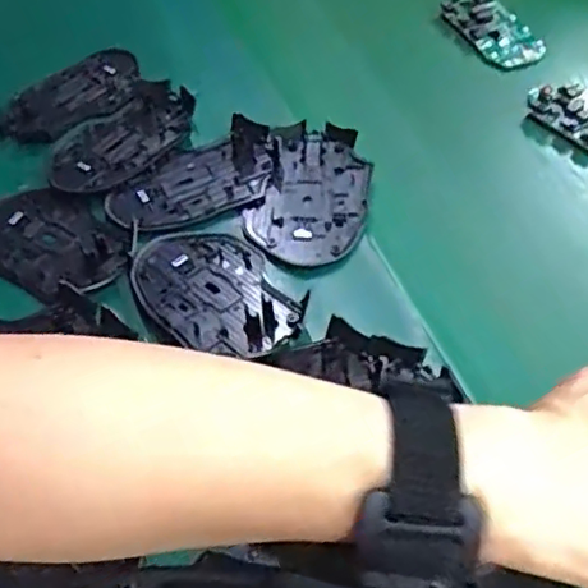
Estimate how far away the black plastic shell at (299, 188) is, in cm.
45.9
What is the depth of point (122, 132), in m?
0.500
